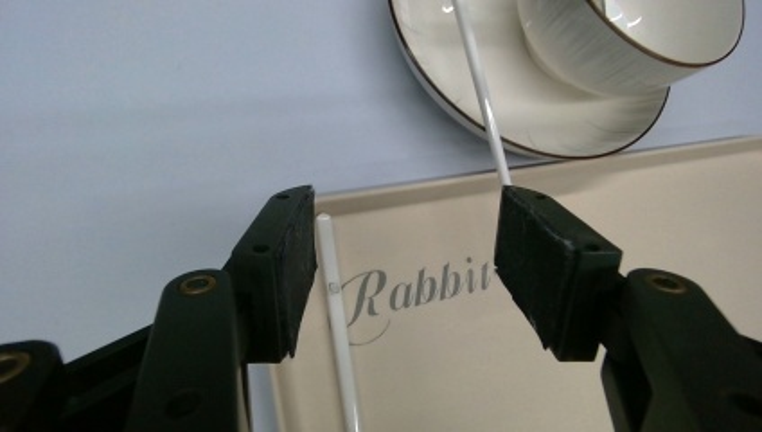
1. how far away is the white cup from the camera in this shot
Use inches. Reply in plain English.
7.0 inches, roughly.
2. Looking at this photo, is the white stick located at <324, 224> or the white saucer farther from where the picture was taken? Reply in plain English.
The white saucer is the farther one.
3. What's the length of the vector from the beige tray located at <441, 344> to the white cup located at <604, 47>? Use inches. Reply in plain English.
About 6.2 inches.
